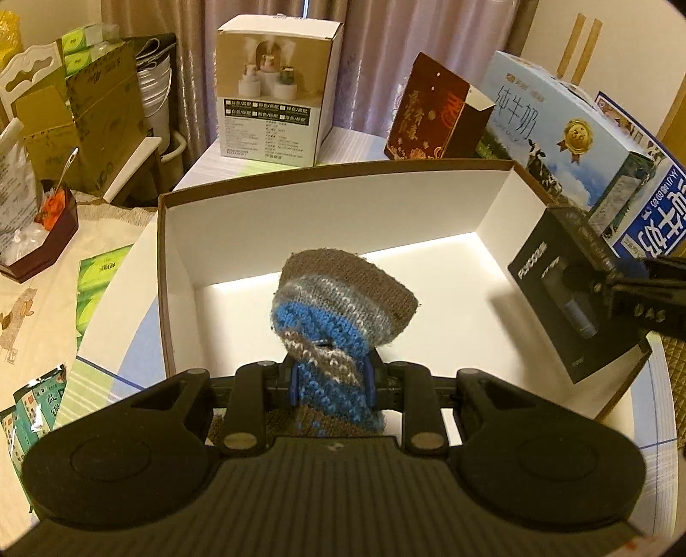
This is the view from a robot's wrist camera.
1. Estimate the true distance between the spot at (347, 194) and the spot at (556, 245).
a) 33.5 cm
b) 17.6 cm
b) 17.6 cm
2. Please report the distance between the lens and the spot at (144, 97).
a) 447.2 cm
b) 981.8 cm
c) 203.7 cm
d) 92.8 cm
d) 92.8 cm
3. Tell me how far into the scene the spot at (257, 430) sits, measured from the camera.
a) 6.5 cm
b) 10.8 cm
a) 6.5 cm
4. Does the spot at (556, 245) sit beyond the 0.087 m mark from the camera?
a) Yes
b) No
a) Yes
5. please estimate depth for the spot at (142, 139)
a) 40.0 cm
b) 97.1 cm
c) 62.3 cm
b) 97.1 cm
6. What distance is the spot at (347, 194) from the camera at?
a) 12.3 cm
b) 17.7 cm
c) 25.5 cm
c) 25.5 cm
